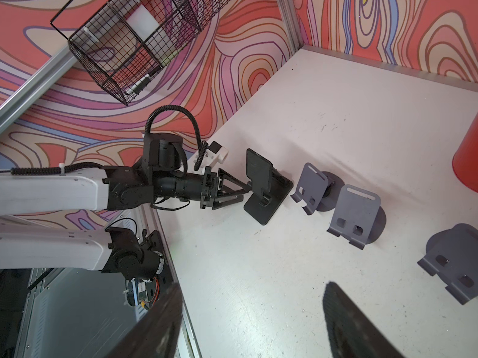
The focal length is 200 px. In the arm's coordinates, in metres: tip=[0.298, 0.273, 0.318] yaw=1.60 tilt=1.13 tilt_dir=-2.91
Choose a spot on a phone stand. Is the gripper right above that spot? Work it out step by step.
Phone stand: pixel (265, 188)
Going straight down, the gripper lands at: (331, 323)
Gap right in the picture ≈ -0.086 m
Gap up in the picture ≈ 0.223 m
Picture right, in the arm's axes = (cos(yaw), sin(yaw)) = (cos(1.60), sin(1.60)) = (-0.029, 1.000)
Picture up, in the arm's axes = (-sin(yaw), cos(yaw)) = (-1.000, -0.029)
Move = gap right × picture right + gap up × picture up = -0.086 × (-0.029, 1.000) + 0.223 × (-1.000, -0.029) = (-0.221, -0.092) m
New position = tip + move = (0.298, 0.273) + (-0.221, -0.092) = (0.077, 0.181) m
Length of the move = √((-0.221)² + (-0.092)²) = 0.239 m
Lined up (within 0.02 m)? 0.239 ≥ 0.02, so no
